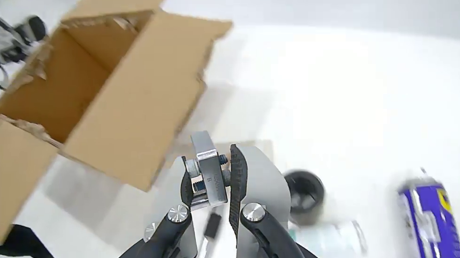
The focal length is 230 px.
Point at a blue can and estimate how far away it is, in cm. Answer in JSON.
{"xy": [434, 239], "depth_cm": 19.7}
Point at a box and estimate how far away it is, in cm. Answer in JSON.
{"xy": [105, 95], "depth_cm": 27.1}
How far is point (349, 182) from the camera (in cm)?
28.6
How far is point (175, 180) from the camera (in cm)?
10.7
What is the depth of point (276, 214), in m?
0.094
